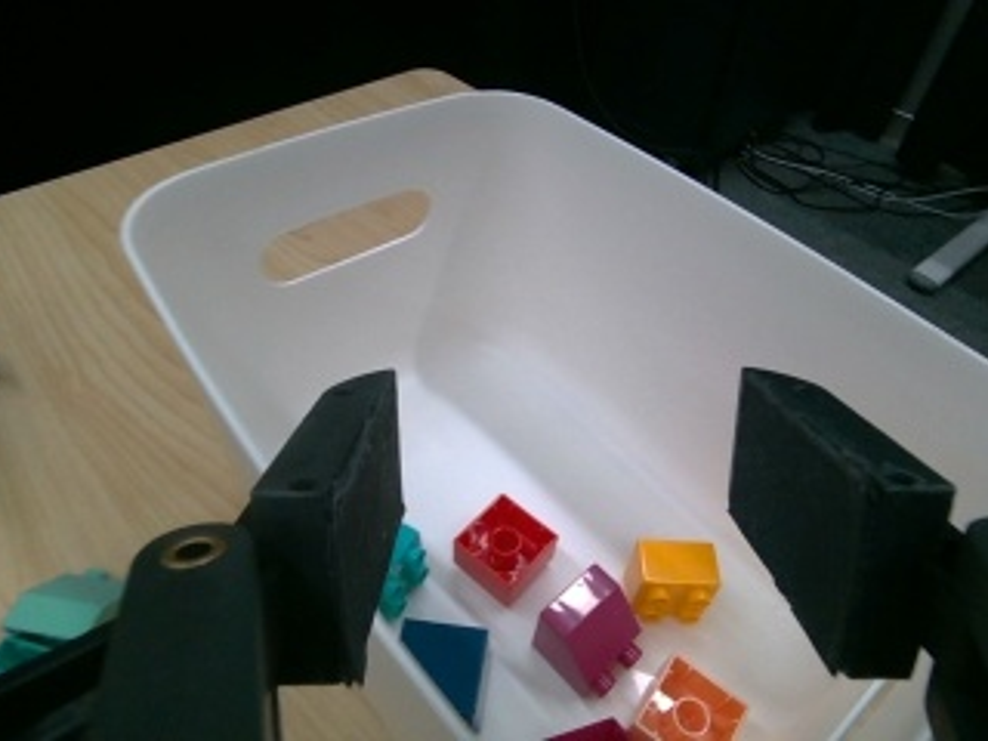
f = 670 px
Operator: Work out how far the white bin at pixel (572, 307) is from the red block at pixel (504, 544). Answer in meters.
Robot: The direct distance between the white bin at pixel (572, 307) and the red block at pixel (504, 544) works out to 0.118 m.
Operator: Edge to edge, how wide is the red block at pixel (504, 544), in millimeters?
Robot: The true width of the red block at pixel (504, 544) is 33 mm.
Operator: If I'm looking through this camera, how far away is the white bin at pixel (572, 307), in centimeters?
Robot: From the viewpoint of this photo, the white bin at pixel (572, 307) is 32.8 cm away.
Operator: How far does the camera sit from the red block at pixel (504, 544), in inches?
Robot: The range from the camera to the red block at pixel (504, 544) is 11.1 in.
